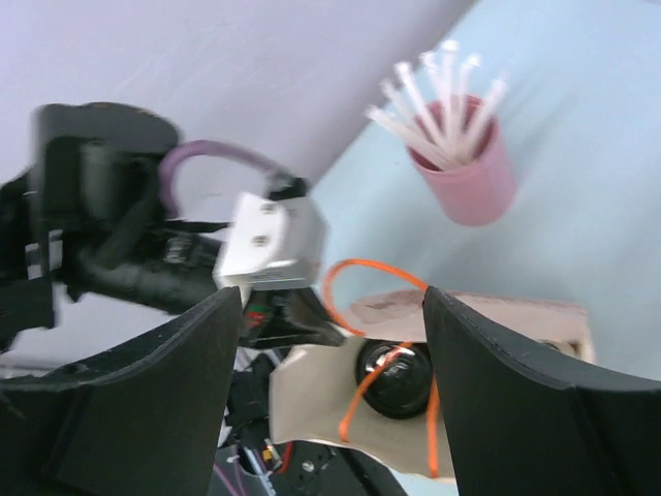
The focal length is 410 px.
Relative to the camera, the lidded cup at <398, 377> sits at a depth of 38.9 cm.
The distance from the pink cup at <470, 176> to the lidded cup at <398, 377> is 23.0 cm.
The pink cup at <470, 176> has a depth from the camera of 44.6 cm.
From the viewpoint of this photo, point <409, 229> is 61.5 cm away.
